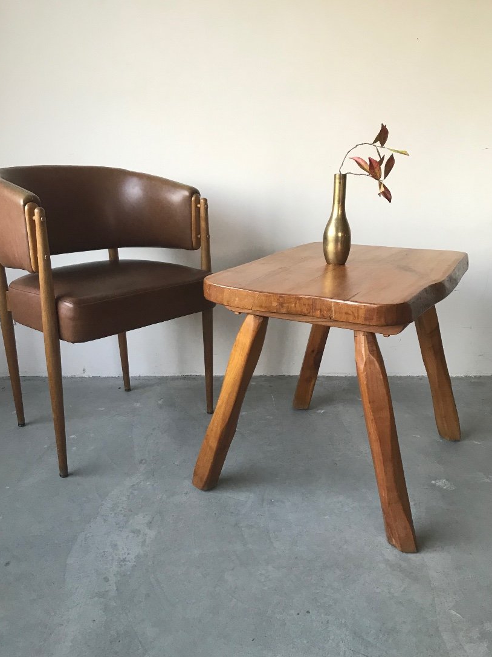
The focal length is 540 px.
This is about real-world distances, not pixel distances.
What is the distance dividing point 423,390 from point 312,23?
49.8 inches

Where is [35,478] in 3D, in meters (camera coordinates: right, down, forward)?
(-0.53, 0.38, 1.34)

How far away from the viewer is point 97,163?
5.98ft

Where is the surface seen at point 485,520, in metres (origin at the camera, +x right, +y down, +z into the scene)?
(0.52, 0.42, 1.18)

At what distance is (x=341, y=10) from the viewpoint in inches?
66.6

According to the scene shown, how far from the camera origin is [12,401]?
1.79 meters

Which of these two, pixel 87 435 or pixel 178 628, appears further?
pixel 87 435

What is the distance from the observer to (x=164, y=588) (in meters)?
0.98

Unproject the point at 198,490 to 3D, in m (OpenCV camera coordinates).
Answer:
(-0.11, 0.39, 1.29)

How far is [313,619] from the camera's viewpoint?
92 centimetres

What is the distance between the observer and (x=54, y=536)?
3.69 feet

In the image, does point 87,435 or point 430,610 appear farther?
point 87,435

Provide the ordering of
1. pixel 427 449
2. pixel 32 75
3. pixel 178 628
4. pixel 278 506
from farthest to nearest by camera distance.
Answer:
pixel 32 75 → pixel 427 449 → pixel 278 506 → pixel 178 628

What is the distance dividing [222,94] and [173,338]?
2.84ft

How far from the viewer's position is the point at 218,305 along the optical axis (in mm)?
1970

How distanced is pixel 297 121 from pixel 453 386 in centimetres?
107

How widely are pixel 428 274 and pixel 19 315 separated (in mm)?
1028

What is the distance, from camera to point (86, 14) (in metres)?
1.70

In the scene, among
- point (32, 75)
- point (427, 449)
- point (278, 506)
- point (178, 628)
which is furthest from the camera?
point (32, 75)

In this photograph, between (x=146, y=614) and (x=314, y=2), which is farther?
(x=314, y=2)

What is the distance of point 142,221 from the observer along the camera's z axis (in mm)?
1668

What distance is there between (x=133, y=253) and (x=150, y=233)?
11.4 inches

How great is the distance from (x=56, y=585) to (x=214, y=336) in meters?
1.12
